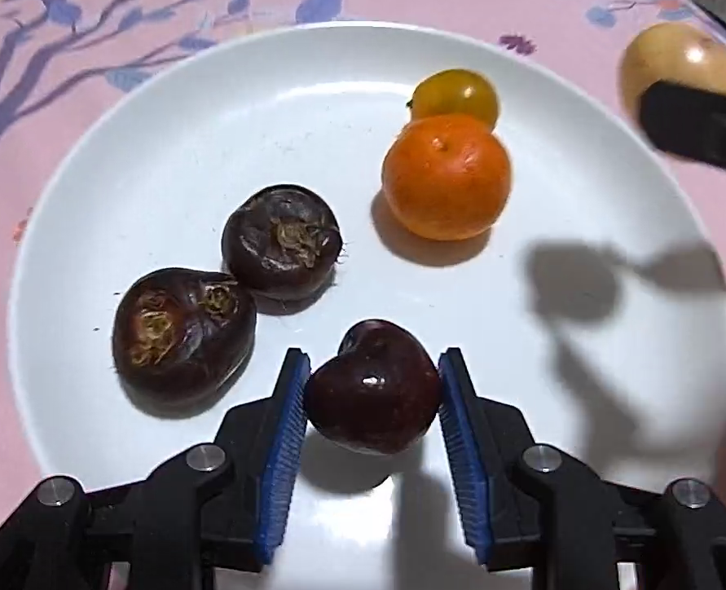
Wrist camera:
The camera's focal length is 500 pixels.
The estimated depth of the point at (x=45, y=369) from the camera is 13 centimetres.
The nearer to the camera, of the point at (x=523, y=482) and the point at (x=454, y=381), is the point at (x=523, y=482).
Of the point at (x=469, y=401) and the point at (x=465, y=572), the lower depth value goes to the point at (x=469, y=401).
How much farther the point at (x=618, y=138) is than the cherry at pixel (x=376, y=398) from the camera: 9 centimetres.
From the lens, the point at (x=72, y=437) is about 12 centimetres away.
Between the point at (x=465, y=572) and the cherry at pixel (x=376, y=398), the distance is 7 centimetres.
